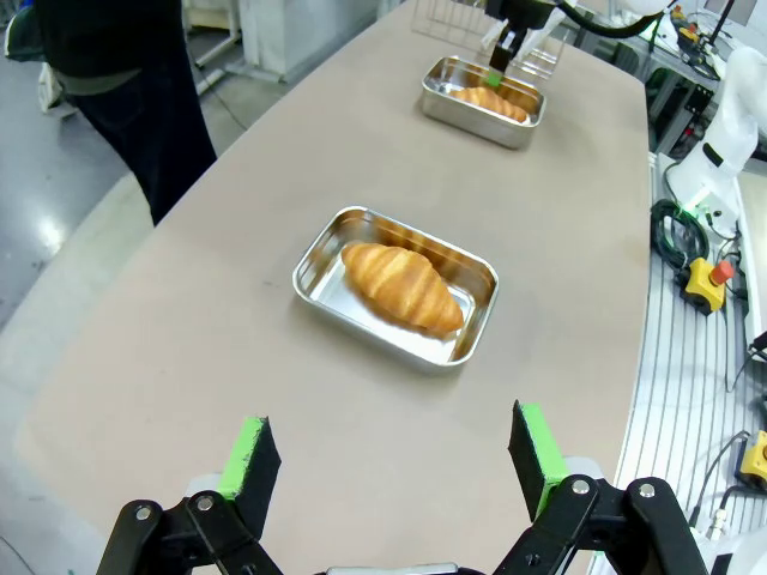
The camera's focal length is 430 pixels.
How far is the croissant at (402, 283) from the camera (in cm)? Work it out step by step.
Physical span ≈ 13.7 cm
Edge pixels: (359, 244), (454, 330)
Apparent span = √((454 − 359)² + (330 − 244)²) = 128 px
Distance from the camera = focal length × physical span / apparent span = 430 × 13.7 / 128 = 46.0 cm
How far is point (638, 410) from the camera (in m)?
0.57
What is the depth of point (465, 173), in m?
0.59
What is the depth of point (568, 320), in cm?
49.3
